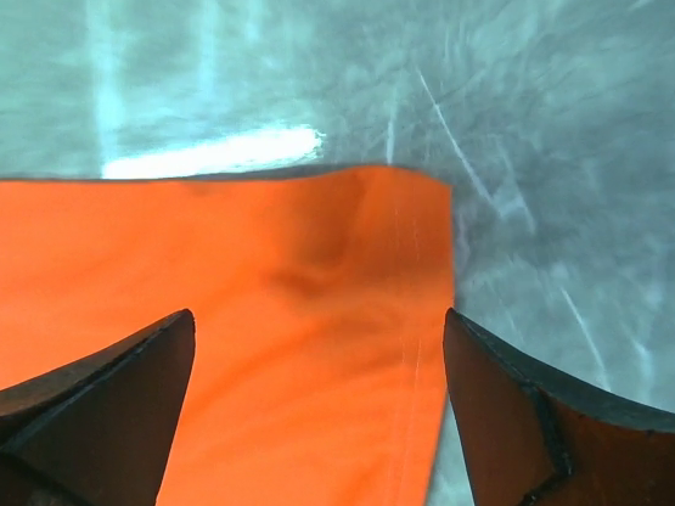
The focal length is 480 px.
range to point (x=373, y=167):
0.17 meters
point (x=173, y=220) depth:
0.19 meters
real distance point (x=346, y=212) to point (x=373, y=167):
0.02 meters
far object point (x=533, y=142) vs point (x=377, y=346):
point (x=377, y=346)
